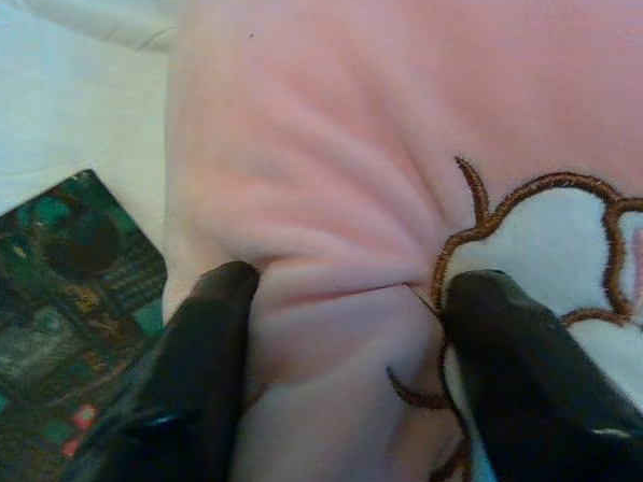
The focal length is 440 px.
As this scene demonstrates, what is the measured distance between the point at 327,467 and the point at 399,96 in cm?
7.3

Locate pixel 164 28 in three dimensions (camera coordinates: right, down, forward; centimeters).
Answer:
(-8.3, -11.2, 23.0)

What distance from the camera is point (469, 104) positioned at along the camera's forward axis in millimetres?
94

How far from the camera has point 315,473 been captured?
6.9cm

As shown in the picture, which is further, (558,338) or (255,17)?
(255,17)

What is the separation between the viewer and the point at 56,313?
170 millimetres

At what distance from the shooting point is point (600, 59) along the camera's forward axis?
0.087 metres

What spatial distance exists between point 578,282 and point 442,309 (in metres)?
0.030

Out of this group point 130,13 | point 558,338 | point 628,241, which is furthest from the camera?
point 130,13

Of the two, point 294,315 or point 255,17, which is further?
point 255,17

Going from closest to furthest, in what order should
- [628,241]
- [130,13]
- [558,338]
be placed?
[558,338] → [628,241] → [130,13]

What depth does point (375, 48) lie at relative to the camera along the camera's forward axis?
9.5 centimetres

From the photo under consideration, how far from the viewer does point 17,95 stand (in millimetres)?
216

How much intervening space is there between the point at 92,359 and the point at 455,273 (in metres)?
0.144

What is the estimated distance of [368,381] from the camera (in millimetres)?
77

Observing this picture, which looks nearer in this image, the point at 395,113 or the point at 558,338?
the point at 558,338

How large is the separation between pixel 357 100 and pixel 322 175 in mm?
19

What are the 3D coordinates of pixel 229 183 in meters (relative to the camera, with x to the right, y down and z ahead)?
(-0.020, -0.013, 0.096)

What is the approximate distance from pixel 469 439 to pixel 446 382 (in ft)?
0.035

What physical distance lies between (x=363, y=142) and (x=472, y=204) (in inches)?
1.06

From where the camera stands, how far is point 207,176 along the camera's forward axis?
101 mm

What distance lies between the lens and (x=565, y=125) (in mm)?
90

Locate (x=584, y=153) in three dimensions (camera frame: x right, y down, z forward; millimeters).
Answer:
(54, -18, 90)
